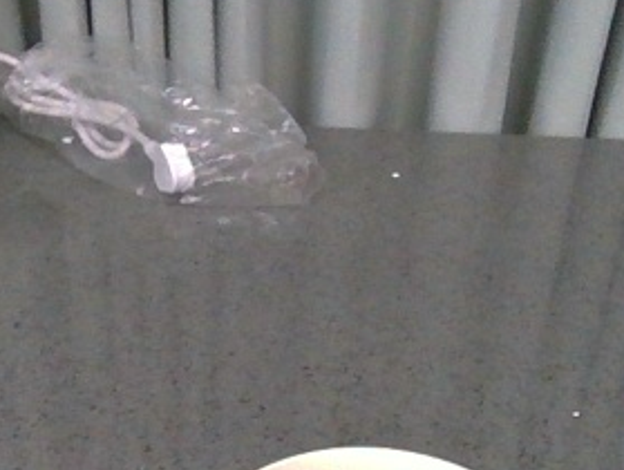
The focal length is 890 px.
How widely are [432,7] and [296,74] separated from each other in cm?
11.3

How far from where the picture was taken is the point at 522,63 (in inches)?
27.61

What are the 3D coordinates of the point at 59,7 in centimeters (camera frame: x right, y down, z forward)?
(-18.6, -16.6, 65.2)

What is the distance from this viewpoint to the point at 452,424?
383 mm

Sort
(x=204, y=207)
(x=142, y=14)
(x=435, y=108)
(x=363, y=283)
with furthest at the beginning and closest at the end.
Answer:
(x=435, y=108) → (x=142, y=14) → (x=204, y=207) → (x=363, y=283)

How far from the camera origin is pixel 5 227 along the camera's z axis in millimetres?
528

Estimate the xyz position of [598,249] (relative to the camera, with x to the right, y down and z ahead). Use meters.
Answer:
(0.167, 0.010, 0.539)

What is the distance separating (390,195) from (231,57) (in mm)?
171

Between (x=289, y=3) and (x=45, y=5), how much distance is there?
180 mm

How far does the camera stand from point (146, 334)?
43.2 centimetres

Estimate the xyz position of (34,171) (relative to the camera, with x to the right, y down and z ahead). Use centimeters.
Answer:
(-19.1, -4.4, 60.2)

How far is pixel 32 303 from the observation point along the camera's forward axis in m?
0.451

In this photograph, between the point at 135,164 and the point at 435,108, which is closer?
the point at 135,164

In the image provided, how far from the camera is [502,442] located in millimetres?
374

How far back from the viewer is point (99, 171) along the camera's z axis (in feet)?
1.954

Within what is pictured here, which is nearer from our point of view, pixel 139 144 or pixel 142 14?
pixel 139 144

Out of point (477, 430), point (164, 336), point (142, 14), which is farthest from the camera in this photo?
point (142, 14)

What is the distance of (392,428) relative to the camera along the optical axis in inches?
14.92

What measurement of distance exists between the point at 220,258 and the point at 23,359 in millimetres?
137

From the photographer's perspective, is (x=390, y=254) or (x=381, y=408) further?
(x=390, y=254)

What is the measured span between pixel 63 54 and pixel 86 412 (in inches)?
14.08

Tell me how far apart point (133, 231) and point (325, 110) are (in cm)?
23.4

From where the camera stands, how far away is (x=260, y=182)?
22.50 inches
